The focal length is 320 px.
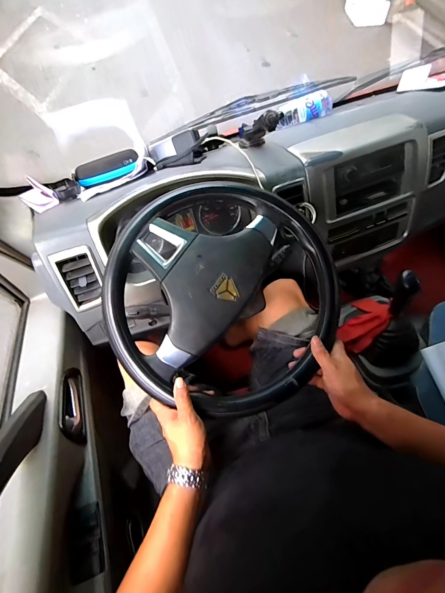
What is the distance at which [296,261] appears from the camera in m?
0.792

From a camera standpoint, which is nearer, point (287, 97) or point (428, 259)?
point (287, 97)

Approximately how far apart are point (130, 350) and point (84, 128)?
1.890 ft

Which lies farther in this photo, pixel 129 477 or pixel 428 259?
pixel 428 259

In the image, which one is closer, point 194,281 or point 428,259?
point 194,281

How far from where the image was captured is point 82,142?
2.498ft

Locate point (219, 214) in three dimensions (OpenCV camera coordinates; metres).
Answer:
(-0.008, -0.203, 0.779)

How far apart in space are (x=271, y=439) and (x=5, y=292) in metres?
0.651

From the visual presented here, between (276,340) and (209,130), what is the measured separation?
1.772 ft

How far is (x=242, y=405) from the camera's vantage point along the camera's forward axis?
0.517 m

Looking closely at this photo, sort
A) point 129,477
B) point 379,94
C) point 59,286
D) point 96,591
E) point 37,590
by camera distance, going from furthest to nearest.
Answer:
point 379,94 > point 129,477 > point 59,286 > point 96,591 > point 37,590

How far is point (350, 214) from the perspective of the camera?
0.746m

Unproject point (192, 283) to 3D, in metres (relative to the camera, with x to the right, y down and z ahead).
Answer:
(-0.050, -0.022, 0.532)

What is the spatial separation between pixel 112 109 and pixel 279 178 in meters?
0.451

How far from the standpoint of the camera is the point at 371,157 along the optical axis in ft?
2.355

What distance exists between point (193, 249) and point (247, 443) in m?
0.350

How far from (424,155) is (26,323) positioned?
99.7cm

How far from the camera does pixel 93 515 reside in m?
0.503

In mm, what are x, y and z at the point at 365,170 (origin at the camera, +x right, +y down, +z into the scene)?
(328, -289, 724)

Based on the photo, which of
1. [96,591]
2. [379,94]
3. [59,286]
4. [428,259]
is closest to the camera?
[96,591]

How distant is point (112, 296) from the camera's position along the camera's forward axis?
0.517 meters

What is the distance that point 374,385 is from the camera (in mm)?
769

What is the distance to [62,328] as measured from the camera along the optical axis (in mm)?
697
